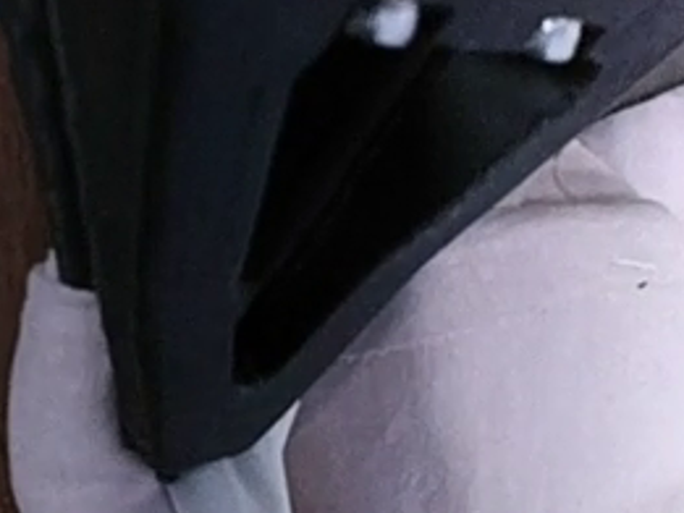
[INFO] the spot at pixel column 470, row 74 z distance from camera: 8.4cm
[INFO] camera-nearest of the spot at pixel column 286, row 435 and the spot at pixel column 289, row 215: The spot at pixel column 289, row 215
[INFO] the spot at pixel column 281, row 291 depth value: 9.4cm
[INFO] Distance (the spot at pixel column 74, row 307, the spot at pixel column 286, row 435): 3.4cm
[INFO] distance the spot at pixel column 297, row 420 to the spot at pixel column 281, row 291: 3.1cm
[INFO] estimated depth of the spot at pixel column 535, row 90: 8.2cm
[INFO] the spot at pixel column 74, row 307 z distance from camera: 9.9cm
